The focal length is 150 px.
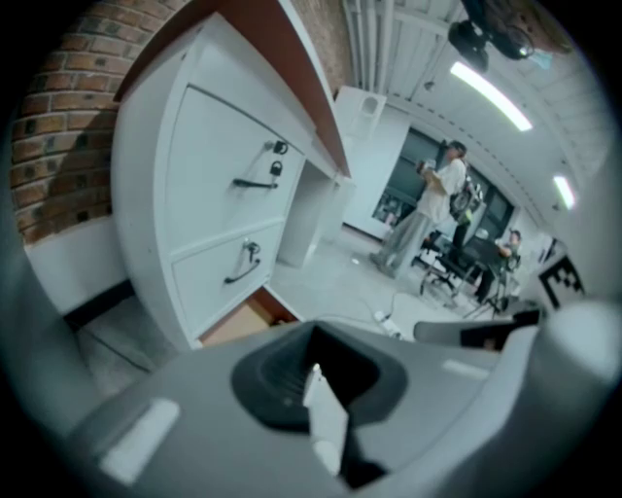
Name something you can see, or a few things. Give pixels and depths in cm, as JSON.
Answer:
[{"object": "drawer", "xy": [244, 323], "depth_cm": 43.8}]

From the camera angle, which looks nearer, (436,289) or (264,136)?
(264,136)

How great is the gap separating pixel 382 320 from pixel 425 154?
3.258m

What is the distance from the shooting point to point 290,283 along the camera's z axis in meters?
0.870

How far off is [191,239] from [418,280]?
7.693ft

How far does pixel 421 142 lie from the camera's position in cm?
209.6

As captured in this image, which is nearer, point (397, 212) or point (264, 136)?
point (264, 136)

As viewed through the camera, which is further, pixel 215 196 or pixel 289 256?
pixel 289 256

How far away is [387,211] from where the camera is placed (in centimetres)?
273.8

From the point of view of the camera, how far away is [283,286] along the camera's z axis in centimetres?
82.4

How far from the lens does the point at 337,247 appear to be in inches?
67.44

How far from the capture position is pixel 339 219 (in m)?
1.741

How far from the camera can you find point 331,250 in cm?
156.1

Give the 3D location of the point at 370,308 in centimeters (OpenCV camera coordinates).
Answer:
(40.0, 40.2, 91.2)

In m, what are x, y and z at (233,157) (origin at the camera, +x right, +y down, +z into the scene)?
(-0.101, -0.120, 0.158)

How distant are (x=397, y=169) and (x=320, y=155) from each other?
2.851 metres

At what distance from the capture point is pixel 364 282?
1.203 metres

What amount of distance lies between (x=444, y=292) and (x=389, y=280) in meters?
1.345
